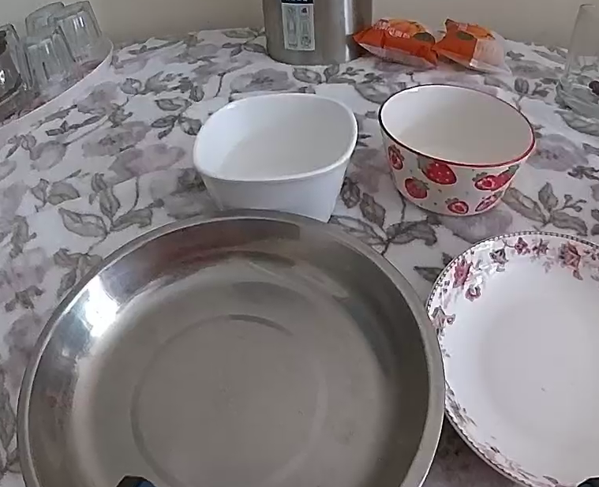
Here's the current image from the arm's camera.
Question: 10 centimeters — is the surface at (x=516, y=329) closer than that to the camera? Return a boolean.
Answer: false

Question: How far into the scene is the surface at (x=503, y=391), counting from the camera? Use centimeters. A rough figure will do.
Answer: 24

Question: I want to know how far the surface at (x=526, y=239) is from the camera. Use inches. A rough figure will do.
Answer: 12

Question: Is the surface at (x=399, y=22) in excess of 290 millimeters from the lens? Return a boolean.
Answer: true

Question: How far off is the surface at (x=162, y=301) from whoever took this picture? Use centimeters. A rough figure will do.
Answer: 31

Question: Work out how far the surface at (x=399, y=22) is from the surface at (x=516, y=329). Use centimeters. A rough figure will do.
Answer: 40

